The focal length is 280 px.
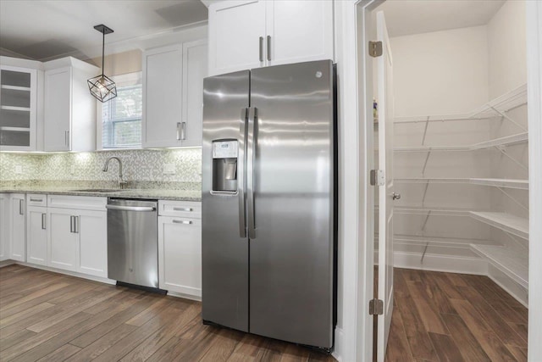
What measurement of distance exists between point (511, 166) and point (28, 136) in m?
5.49

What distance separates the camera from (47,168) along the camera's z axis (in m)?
4.10

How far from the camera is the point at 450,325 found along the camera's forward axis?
2.11 m

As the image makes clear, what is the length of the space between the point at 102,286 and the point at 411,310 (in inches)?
115

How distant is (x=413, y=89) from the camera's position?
3416 mm

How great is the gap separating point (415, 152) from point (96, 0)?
3765mm

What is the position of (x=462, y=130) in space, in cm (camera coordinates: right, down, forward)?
(221, -57, 325)

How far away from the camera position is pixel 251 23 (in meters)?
2.12

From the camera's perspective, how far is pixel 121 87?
3602 millimetres

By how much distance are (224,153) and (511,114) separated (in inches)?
108

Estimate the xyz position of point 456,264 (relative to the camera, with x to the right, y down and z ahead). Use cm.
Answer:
(215, 97, 326)

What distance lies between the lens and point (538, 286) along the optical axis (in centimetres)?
74

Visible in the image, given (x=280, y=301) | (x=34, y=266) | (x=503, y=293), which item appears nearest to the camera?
(x=280, y=301)

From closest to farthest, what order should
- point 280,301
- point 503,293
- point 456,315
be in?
1. point 280,301
2. point 456,315
3. point 503,293

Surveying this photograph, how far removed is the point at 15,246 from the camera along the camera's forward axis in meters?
3.36

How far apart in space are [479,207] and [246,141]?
291 cm

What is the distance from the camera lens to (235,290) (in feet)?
6.43

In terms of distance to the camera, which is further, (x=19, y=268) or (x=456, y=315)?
(x=19, y=268)

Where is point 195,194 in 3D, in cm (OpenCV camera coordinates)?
(-72, 13, 267)

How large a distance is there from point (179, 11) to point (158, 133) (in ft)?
4.20

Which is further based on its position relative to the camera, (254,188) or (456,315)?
(456,315)

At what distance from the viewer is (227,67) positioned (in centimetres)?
220

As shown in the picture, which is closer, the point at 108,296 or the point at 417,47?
the point at 108,296
